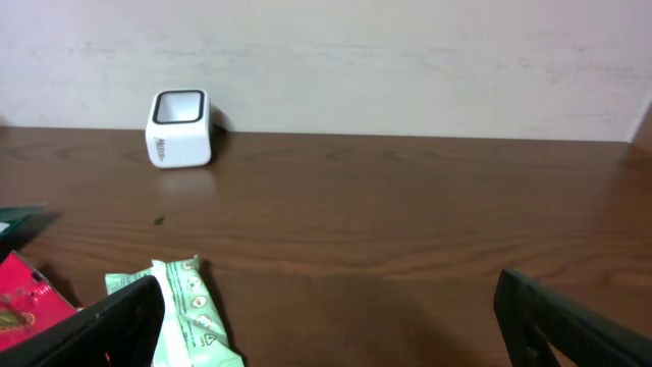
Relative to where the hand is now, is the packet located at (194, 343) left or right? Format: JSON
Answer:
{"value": "left"}
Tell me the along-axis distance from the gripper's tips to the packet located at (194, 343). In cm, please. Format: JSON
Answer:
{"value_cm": 9.2}
